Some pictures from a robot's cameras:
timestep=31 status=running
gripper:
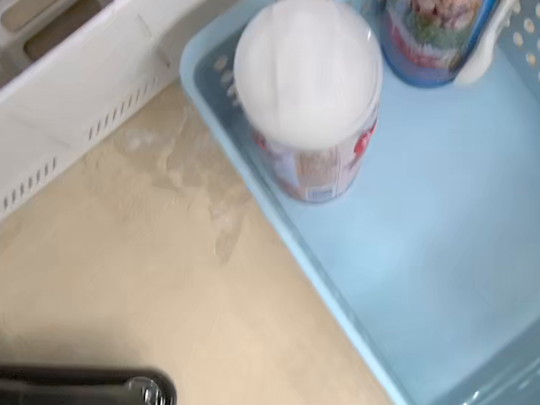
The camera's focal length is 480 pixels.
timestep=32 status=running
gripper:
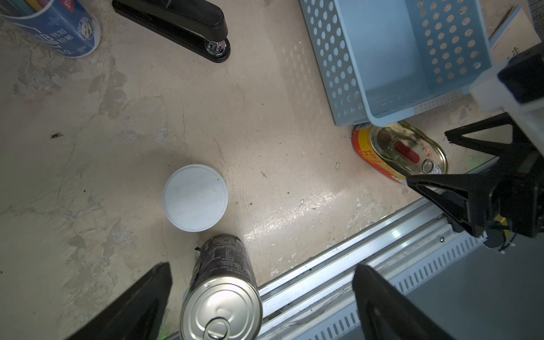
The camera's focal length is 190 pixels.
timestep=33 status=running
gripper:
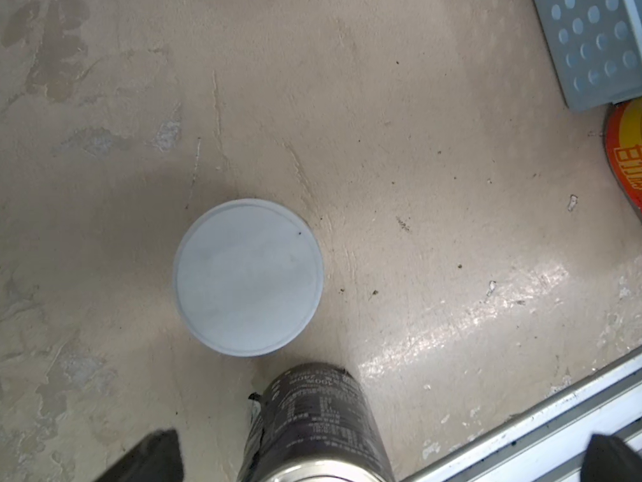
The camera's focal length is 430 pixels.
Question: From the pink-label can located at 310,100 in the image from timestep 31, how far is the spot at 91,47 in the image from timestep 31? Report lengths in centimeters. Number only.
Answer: 12.2

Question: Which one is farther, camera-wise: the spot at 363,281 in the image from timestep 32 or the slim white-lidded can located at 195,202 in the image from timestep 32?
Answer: slim white-lidded can located at 195,202 in the image from timestep 32

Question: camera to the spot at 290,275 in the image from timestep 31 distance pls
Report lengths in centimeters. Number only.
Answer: 33.0

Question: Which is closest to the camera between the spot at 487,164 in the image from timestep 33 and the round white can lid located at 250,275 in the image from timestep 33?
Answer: round white can lid located at 250,275 in the image from timestep 33

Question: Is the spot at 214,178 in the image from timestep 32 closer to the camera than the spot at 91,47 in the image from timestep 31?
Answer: Yep.

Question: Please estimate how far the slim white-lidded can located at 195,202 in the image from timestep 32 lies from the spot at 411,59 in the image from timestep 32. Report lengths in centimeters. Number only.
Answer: 40.7

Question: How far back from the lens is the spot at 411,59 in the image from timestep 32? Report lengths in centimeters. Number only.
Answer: 33.9

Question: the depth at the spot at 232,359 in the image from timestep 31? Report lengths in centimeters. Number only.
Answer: 32.5

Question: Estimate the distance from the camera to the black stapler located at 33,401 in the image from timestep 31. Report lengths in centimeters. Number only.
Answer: 28.2

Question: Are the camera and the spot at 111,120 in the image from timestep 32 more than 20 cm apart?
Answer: Yep.

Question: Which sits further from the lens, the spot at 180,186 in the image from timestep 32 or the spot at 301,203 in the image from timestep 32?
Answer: spot at 301,203 in the image from timestep 32

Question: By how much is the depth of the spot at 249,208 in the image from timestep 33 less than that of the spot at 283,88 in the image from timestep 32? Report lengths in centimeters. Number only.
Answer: 9.4

